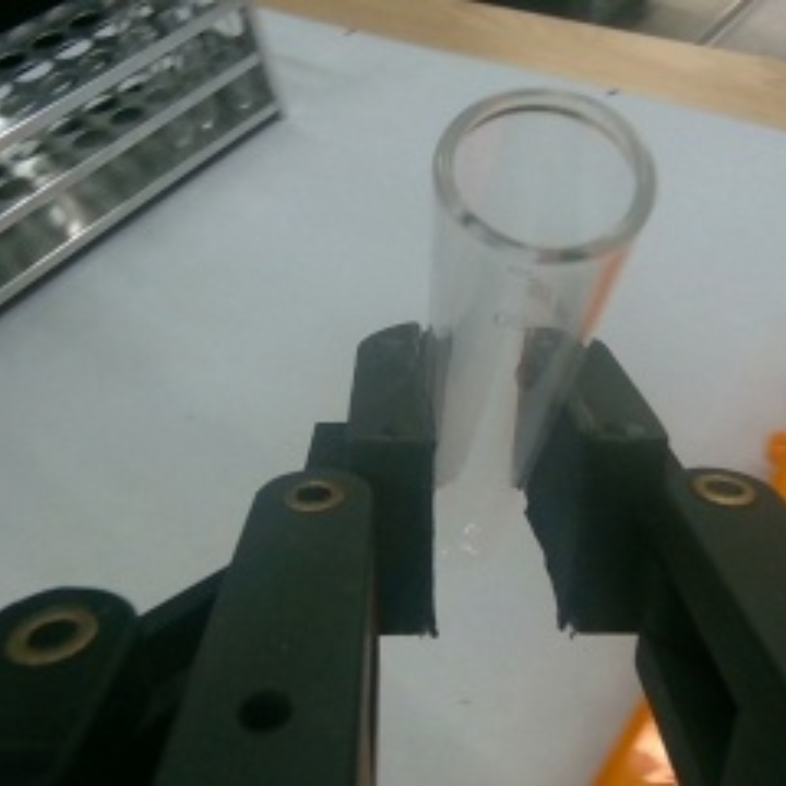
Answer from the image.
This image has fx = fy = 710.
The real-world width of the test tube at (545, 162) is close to 0.017 meters.
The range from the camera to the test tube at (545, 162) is 0.072 meters.
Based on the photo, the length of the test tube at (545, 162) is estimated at 0.042 meters.
